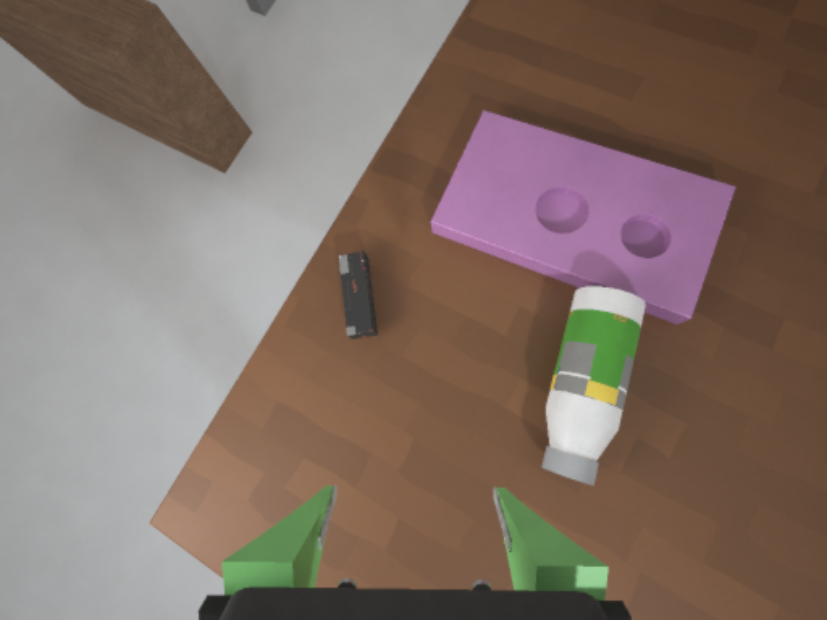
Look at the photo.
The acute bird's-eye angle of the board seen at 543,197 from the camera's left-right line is 25 degrees.
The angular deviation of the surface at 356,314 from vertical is 90 degrees.
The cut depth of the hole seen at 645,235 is 10 mm.
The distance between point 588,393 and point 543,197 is 145 mm.
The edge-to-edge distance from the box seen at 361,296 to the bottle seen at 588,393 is 121 mm.
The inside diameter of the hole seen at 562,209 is 36 mm.
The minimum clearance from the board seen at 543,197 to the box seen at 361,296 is 52 mm.
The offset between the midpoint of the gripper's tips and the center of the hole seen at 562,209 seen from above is 192 mm.
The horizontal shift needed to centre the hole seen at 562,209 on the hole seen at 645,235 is 57 mm.
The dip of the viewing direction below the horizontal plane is 74 degrees.
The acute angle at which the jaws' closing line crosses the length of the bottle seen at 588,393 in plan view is 73 degrees.
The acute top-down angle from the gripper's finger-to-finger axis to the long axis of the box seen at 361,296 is 81 degrees.
